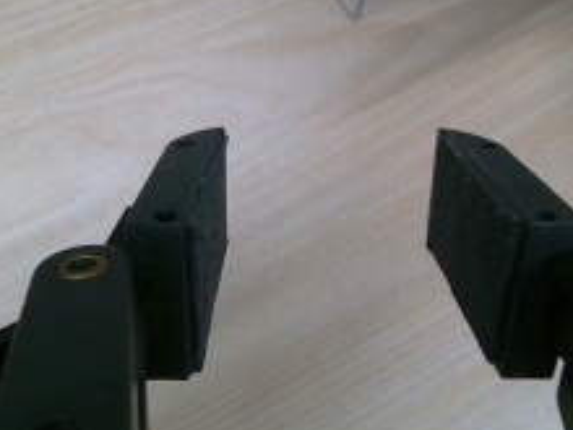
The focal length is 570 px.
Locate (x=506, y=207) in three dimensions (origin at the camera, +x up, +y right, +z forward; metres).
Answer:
(0.001, 0.032, 0.083)

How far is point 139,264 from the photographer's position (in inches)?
3.20

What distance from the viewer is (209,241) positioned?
3.80 inches

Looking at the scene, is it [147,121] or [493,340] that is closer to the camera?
[493,340]

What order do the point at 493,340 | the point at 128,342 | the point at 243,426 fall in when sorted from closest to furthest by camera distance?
1. the point at 128,342
2. the point at 493,340
3. the point at 243,426

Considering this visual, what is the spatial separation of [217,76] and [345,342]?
9.3cm

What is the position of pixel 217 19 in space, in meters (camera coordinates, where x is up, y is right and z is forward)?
(0.067, -0.024, 0.191)

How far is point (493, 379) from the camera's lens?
0.533ft

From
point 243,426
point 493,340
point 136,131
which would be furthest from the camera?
point 136,131

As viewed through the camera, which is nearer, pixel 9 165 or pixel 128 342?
pixel 128 342

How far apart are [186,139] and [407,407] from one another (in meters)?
0.098

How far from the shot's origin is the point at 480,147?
10.1 centimetres

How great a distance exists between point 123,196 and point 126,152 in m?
0.014

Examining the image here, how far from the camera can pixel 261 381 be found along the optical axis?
15.8 cm

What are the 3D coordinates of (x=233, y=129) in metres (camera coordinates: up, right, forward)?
(0.028, -0.017, 0.179)

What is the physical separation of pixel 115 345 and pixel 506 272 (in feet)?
0.178

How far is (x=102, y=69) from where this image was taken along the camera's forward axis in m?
0.182

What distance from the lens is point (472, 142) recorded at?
0.342 ft

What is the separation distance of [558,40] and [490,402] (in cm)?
12.8

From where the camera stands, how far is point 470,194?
9.4 cm

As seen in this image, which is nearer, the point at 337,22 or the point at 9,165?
the point at 9,165

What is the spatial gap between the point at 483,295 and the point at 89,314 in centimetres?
5.9

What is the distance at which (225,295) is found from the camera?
0.164m
